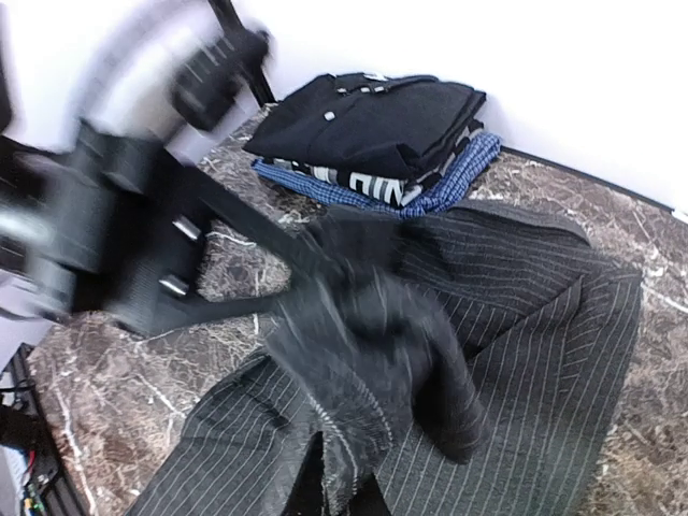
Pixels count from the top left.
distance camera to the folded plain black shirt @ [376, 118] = 42.0 cm
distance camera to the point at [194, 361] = 39.9 cm
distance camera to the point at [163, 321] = 12.0 cm
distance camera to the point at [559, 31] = 30.6 cm
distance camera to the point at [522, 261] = 33.9 cm
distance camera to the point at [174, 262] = 12.3 cm
